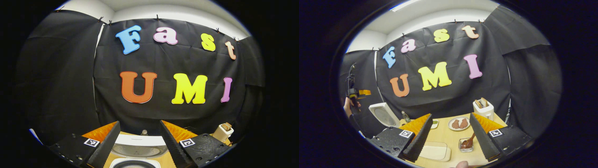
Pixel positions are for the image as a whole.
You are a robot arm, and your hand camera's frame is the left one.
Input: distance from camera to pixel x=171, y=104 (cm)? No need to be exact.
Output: 66 centimetres
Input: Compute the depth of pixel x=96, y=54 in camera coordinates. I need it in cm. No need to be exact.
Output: 66 centimetres
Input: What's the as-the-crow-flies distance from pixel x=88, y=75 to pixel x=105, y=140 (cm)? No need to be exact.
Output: 74 centimetres
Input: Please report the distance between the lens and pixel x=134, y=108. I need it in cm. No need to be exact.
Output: 67 centimetres
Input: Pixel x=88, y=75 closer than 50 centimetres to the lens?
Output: no
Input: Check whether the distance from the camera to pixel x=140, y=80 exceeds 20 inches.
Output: yes
